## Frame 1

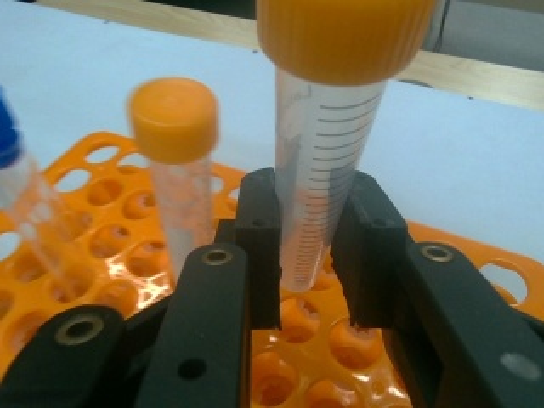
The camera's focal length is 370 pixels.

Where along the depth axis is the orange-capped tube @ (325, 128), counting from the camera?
5.9 cm.
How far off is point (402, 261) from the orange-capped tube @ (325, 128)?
3.5 cm.
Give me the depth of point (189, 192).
9.9 cm.
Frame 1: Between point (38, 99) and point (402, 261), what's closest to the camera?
Point (402, 261).
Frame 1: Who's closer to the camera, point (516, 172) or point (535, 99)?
Point (516, 172).
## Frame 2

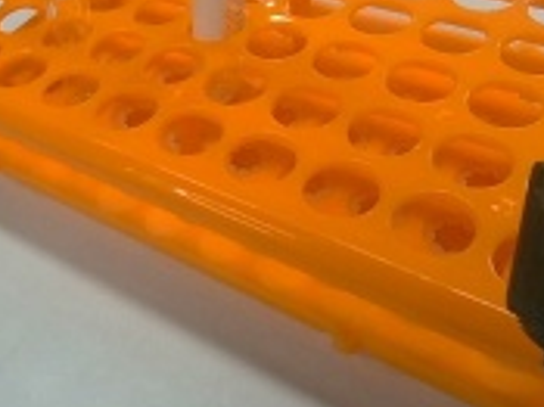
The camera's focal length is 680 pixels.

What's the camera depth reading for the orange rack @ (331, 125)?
17.9 cm.
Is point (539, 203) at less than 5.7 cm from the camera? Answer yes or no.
No.
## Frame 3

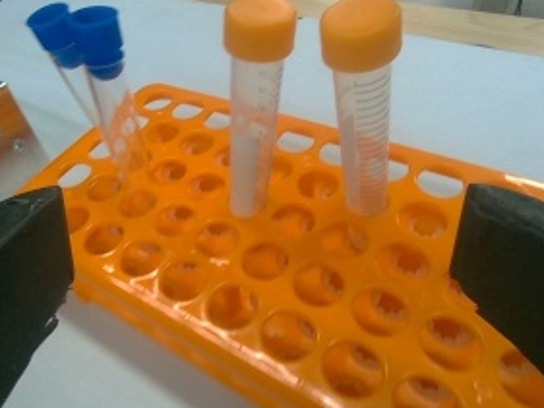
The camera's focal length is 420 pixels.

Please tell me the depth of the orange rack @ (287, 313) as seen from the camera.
14.7 cm.
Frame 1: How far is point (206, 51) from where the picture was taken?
37.2 cm.
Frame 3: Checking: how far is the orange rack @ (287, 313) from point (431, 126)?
18.7 cm.
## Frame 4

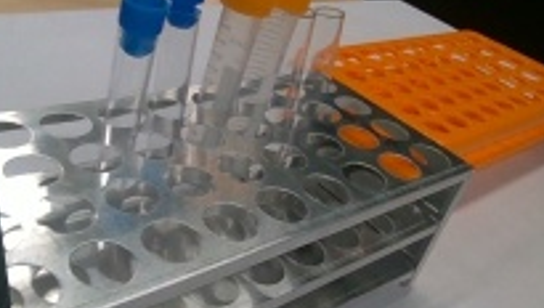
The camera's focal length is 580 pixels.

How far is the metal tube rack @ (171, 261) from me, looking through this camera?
16.7 cm.
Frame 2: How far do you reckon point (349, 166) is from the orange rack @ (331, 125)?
1.5 cm.
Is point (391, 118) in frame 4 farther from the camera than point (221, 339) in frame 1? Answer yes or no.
Yes.
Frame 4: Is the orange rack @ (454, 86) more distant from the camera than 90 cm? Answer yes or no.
No.
